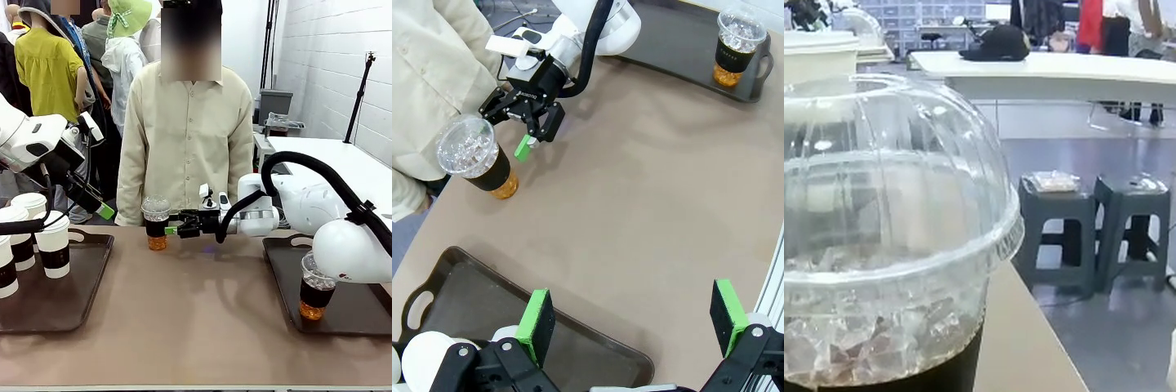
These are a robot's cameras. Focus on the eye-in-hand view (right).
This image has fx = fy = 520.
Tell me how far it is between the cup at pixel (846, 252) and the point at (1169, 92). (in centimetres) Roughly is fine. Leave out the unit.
183
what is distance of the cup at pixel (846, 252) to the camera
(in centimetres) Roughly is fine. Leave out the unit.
11
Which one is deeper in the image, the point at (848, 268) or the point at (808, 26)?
point at (808, 26)
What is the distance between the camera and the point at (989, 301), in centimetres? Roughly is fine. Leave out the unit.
37
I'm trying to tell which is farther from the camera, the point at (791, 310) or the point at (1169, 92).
point at (1169, 92)
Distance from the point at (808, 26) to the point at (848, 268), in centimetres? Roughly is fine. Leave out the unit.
236
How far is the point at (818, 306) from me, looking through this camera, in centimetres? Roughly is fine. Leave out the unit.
11
